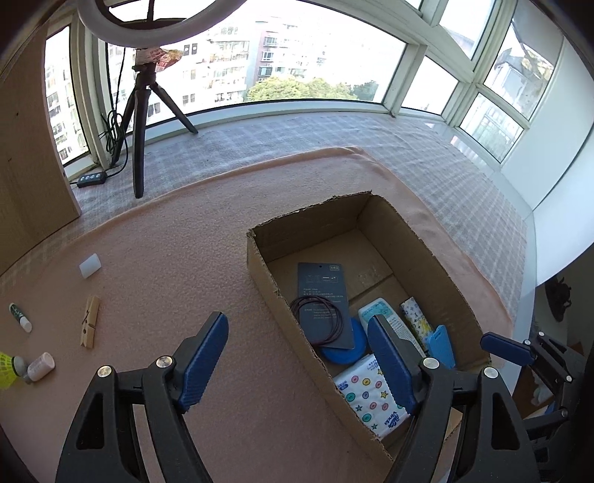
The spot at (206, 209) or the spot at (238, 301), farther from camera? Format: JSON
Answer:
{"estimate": "spot at (206, 209)"}
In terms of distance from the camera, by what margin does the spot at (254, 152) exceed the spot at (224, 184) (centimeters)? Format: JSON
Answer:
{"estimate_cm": 6.3}
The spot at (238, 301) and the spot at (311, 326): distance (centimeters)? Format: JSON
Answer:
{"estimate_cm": 7.7}
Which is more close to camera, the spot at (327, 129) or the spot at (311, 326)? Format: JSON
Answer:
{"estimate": "spot at (311, 326)"}
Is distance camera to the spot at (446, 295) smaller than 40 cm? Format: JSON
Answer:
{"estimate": true}
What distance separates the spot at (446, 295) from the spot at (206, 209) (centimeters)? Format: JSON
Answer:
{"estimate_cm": 31.1}
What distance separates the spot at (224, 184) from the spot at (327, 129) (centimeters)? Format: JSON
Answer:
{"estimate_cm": 31.5}
